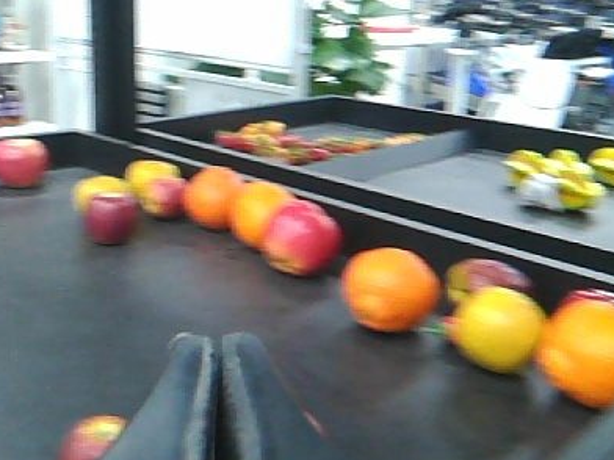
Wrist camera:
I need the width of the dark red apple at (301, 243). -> 9.5 centimeters
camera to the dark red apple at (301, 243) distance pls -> 95.5 centimeters
